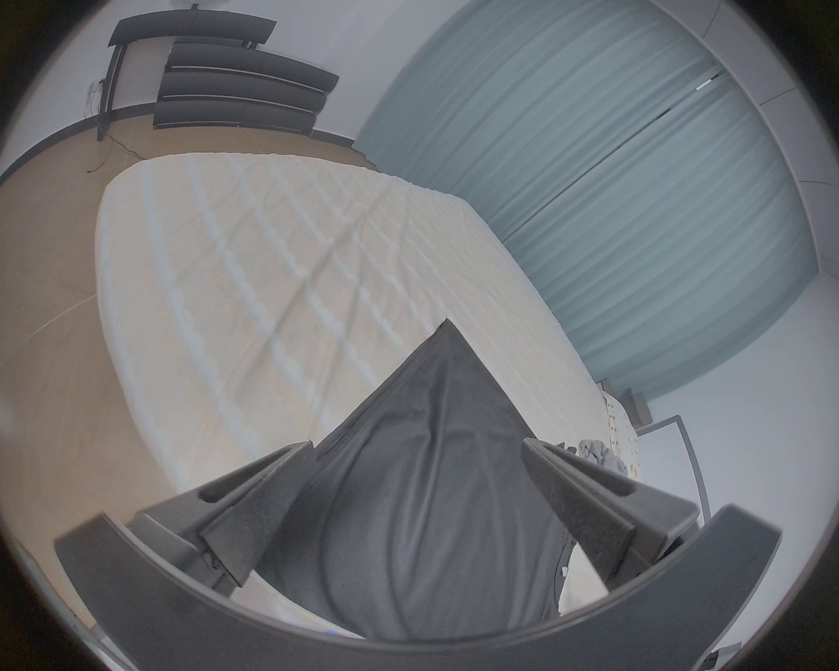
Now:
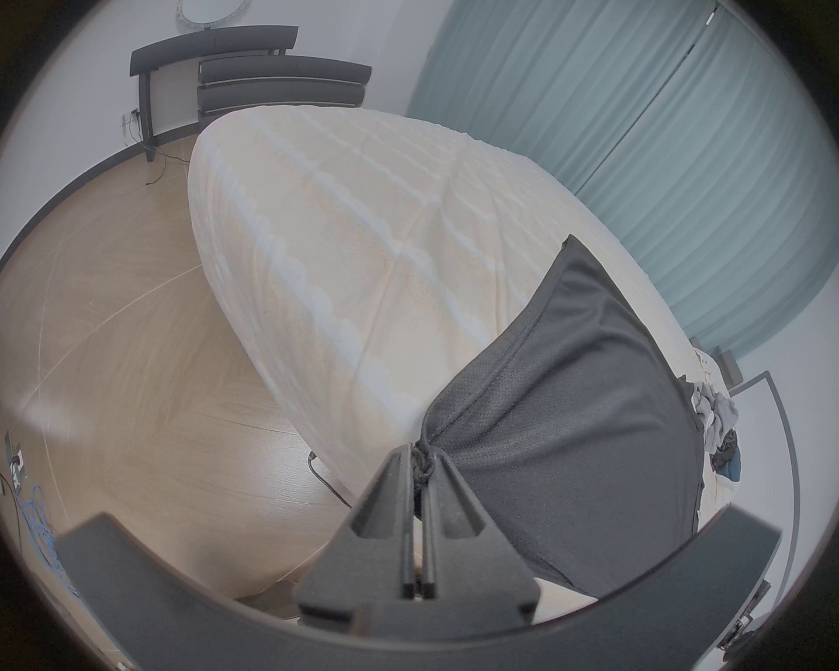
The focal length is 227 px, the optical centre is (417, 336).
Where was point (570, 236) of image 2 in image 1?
[445, 322]
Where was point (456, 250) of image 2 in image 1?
[276, 380]
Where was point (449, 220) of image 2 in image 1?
[283, 340]
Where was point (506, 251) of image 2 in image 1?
[338, 366]
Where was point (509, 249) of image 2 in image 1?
[344, 362]
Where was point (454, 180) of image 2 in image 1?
[320, 270]
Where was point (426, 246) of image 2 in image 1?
[244, 384]
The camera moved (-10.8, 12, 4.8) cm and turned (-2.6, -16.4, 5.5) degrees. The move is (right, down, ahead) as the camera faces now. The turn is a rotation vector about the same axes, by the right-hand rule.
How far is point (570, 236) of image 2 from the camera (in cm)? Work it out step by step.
Same point in image 1: (445, 322)
Lens distortion: too large to triangulate
Estimated depth: about 32.7 cm
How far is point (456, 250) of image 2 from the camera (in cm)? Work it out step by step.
Same point in image 1: (276, 380)
Lens distortion: too large to triangulate
Estimated depth: about 19.0 cm
